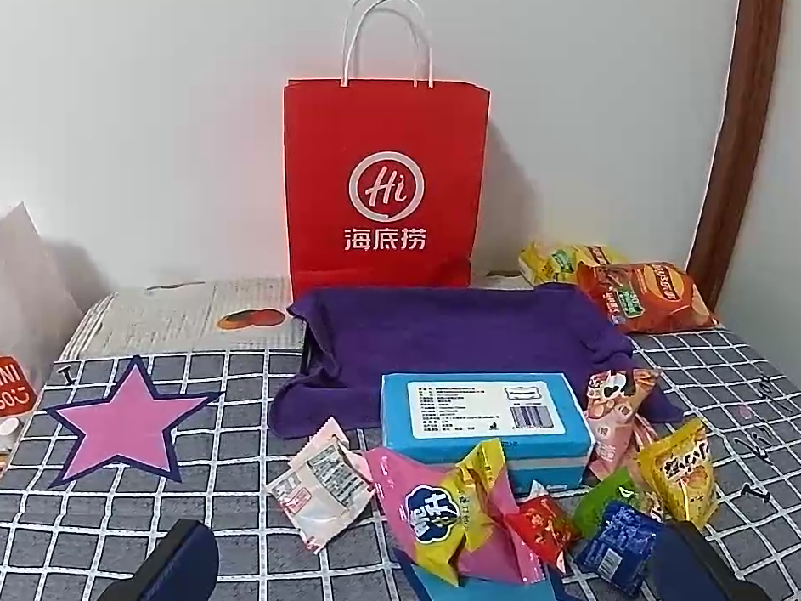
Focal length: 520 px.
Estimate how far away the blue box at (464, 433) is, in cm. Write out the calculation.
Actual size ≈ 15.5 cm
Edges: (383, 433), (590, 433)
Size in the image = 590 − 383 = 207 px
Depth = focal length × actual size / size in the image = 520 × 15.5 / 207 = 38.9 cm
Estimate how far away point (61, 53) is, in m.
0.43
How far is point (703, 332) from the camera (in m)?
0.66
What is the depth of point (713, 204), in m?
0.78
